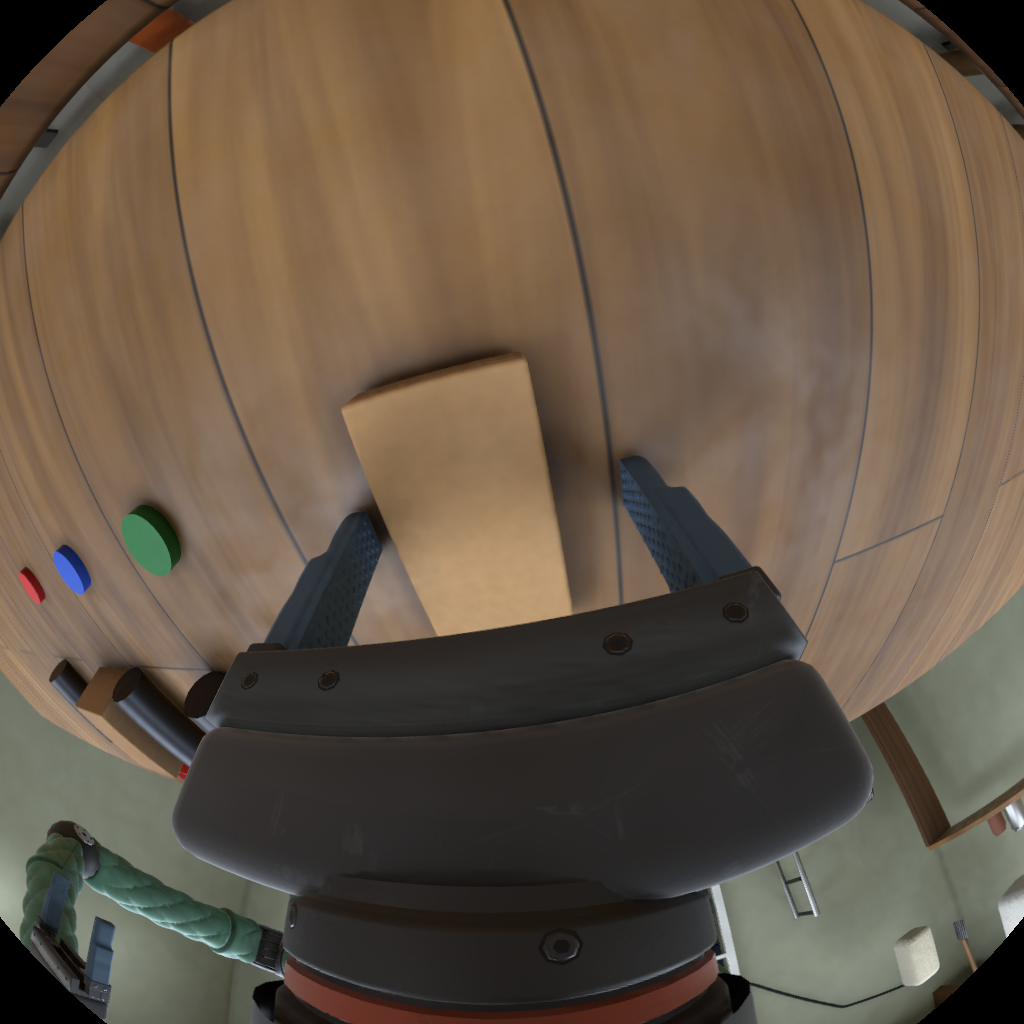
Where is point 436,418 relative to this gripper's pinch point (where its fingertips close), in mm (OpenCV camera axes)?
(-16, -26, -37)

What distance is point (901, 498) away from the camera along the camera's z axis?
16.0 cm

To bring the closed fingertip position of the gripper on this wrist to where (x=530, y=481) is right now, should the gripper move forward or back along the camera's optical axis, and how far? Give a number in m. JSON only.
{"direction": "back", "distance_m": 0.025}

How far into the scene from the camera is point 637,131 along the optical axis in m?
0.08

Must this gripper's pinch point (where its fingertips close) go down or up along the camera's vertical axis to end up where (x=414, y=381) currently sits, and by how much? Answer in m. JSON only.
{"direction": "up", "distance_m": 0.039}

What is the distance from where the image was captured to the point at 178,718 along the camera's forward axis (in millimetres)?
233

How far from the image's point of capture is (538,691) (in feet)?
0.17

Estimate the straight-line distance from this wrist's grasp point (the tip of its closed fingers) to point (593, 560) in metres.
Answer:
0.05

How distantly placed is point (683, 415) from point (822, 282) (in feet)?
0.29

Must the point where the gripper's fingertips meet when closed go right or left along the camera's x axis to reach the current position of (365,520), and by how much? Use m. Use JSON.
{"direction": "left", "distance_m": 0.050}

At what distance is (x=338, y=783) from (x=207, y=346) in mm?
155

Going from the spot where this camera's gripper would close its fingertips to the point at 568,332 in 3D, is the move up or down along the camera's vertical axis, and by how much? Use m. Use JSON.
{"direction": "up", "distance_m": 0.057}

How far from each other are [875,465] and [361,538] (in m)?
0.26

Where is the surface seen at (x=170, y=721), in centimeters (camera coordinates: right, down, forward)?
(-30.7, 18.8, 22.2)

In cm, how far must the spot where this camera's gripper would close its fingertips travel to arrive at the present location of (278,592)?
12.1

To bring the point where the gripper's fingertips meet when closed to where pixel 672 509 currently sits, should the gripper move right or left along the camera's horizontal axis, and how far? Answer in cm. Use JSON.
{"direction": "right", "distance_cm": 5.3}

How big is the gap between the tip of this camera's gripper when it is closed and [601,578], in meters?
0.06

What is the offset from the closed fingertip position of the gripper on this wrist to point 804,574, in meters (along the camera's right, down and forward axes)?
(0.177, 0.039, 0.030)

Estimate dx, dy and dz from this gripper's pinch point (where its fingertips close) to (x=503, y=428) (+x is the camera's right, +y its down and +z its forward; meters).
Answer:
(0.005, -0.023, -0.034)

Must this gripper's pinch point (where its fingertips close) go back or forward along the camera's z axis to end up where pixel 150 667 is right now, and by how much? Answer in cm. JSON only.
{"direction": "forward", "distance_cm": 6.6}
